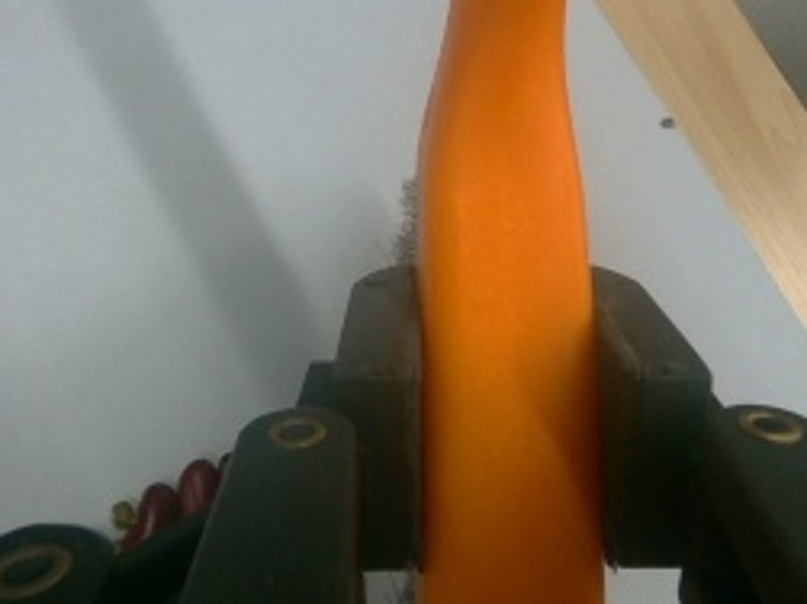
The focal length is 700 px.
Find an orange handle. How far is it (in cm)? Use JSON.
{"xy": [509, 599], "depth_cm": 8.1}
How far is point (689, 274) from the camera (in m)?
0.22
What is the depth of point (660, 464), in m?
0.08
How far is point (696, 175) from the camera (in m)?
0.23
